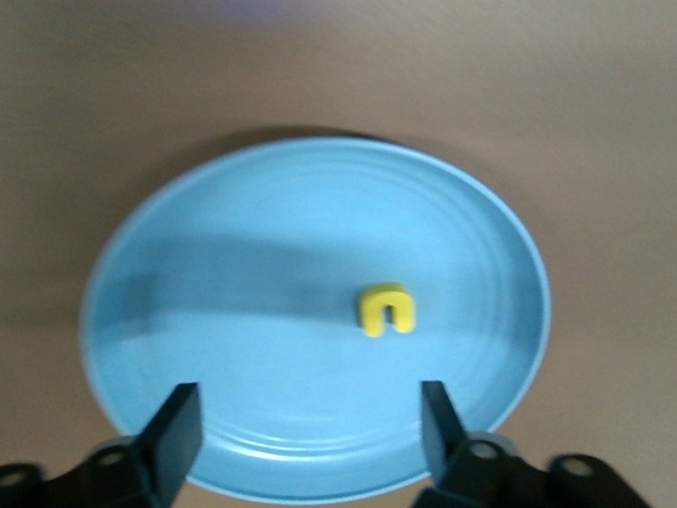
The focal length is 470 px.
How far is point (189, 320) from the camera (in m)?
0.207
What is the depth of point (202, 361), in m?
0.218
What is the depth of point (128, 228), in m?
0.166
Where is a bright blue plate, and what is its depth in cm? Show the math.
Location: (195, 297)
Edges: (80, 321), (549, 321)
Apparent size = 549 - 80 = 469 px
Physical size ≈ 19.4 cm
Depth = focal length · physical size / apparent size = 470 · 19.4 / 469 = 19.4 cm
